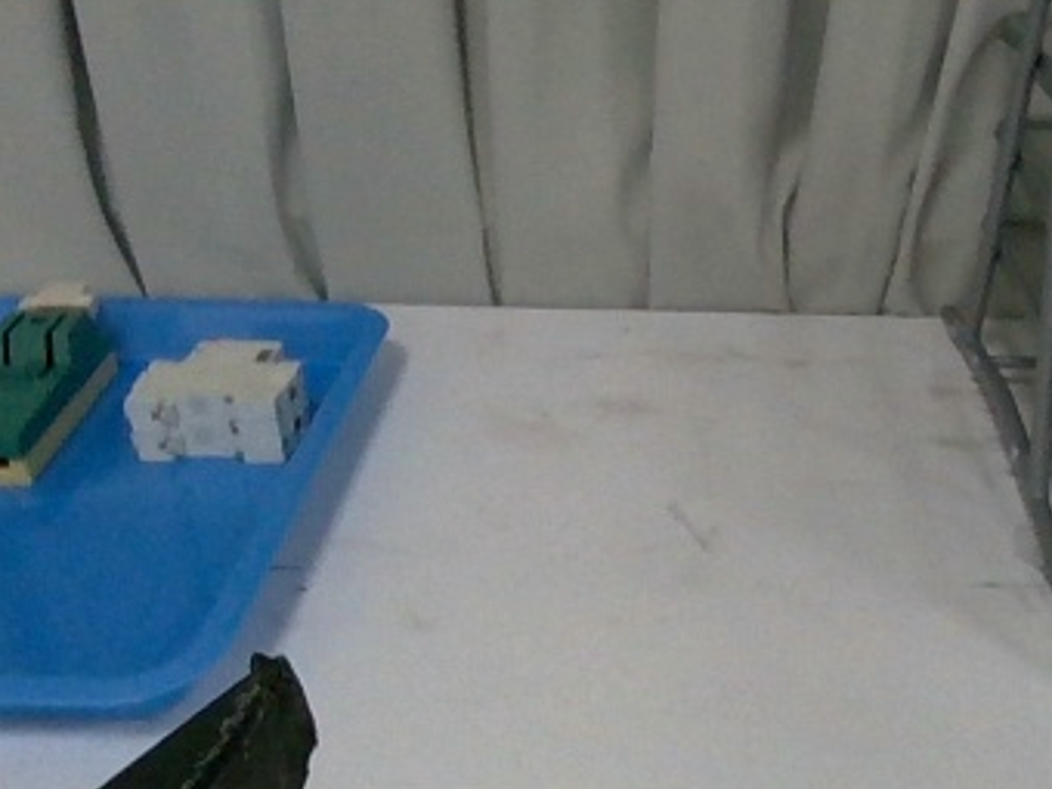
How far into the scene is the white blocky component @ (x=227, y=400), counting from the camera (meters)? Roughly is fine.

0.58 m

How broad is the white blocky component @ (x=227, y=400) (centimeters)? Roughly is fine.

8 cm

